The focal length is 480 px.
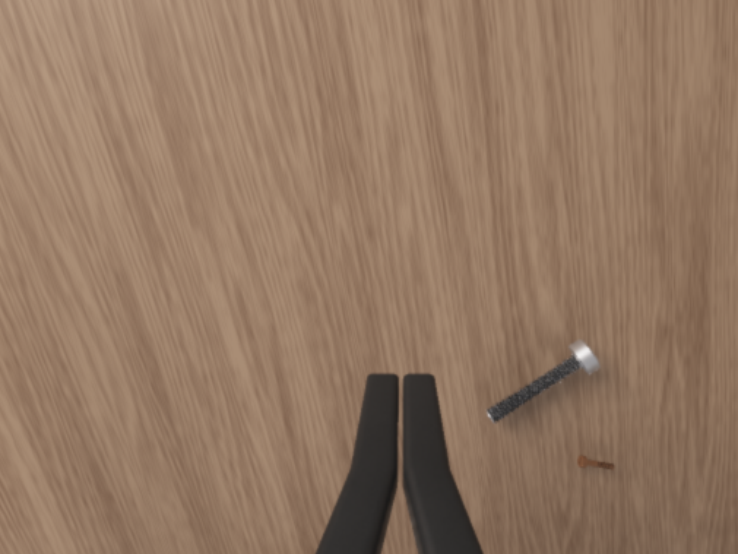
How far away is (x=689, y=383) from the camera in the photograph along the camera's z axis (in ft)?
0.718

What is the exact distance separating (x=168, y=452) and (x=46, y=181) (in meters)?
0.130

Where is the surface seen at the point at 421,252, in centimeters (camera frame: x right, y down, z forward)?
(2.3, -1.1, 20.6)

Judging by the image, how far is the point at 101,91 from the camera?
193mm

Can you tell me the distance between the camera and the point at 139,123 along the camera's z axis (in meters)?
0.195

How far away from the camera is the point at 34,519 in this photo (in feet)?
0.802

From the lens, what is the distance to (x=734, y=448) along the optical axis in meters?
0.228

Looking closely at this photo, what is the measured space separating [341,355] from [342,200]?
0.070m

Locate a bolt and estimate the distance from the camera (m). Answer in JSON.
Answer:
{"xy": [550, 377], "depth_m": 0.209}

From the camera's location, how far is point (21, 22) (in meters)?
0.187

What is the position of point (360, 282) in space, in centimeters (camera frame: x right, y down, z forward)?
(-0.3, 0.3, 21.0)

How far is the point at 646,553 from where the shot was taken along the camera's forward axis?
24.5 centimetres

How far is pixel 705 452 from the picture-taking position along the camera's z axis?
228 millimetres

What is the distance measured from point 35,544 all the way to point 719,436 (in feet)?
1.132

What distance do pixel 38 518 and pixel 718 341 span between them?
33.8 centimetres
